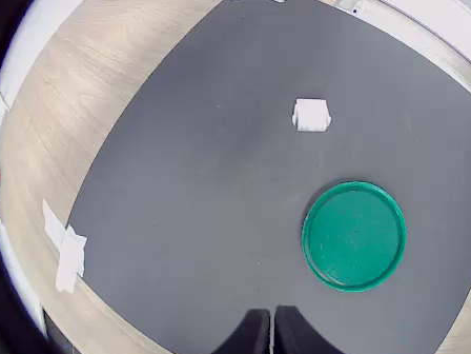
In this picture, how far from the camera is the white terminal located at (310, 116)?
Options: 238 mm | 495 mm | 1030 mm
238 mm
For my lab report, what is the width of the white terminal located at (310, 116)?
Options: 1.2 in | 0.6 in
1.2 in
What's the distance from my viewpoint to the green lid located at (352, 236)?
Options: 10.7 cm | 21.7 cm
21.7 cm
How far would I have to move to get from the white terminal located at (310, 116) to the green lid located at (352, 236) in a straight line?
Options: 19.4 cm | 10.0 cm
10.0 cm
